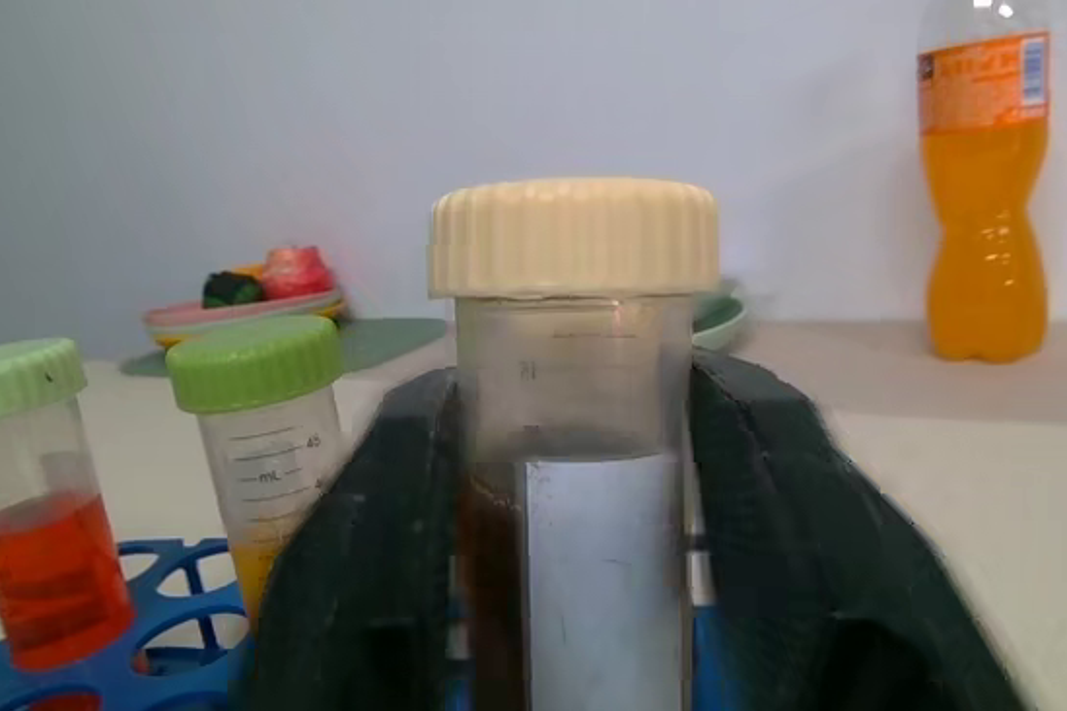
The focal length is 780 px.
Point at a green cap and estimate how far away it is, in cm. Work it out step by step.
Pixel: (249, 366)
Opposite edges: (172, 381), (338, 348)
Apparent span = sqrt((338 - 172)^2 + (381 - 348)^2) = 169 px
Physical span: about 3.2 cm
Distance = focal length * physical span / apparent span = 780 * 3.2 / 169 = 14.8 cm
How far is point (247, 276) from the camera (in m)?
0.74
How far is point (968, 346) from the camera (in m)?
0.44
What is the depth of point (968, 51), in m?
0.41
